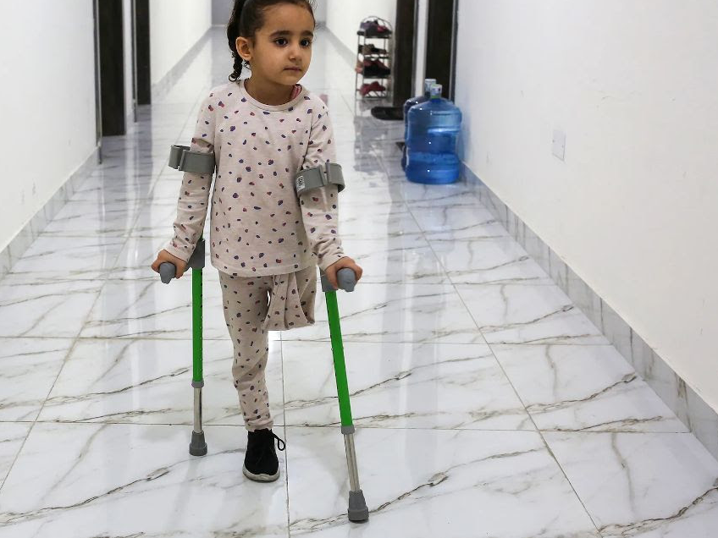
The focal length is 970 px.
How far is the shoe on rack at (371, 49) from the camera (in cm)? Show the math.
Edge pixels: (357, 51), (388, 51)
Actual span: about 27.7 cm
Span in pixels = 388 - 357 = 31 px
Depth = focal length * actual span / span in pixels = 970 * 27.7 / 31 = 866.7 cm
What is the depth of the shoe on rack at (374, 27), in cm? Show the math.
Edge pixels: (357, 31), (392, 31)
Actual span: about 31.0 cm
Span in pixels = 392 - 357 = 35 px
Depth = focal length * actual span / span in pixels = 970 * 31.0 / 35 = 859.1 cm
